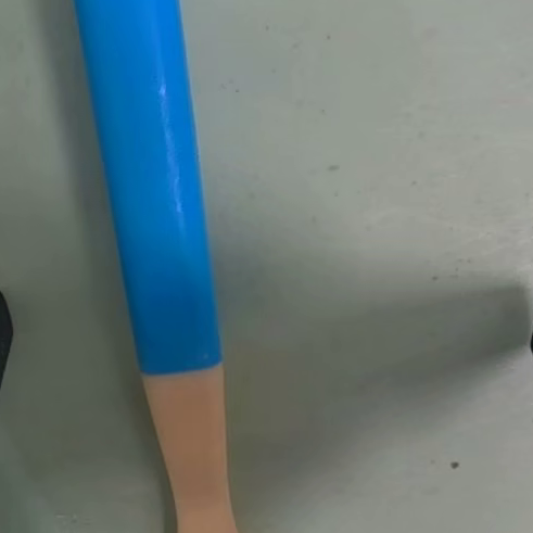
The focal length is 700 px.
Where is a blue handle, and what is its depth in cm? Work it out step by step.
Pixel: (143, 212)
Edges: (104, 166), (196, 151)
Apparent span = √((196 - 104)² + (166 - 151)²) = 93 px
Physical span ≈ 1.4 cm
Distance from the camera = focal length × physical span / apparent span = 700 × 1.4 / 93 = 10.5 cm
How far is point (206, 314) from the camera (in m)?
0.113
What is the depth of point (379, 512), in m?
0.142
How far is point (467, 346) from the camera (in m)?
0.130
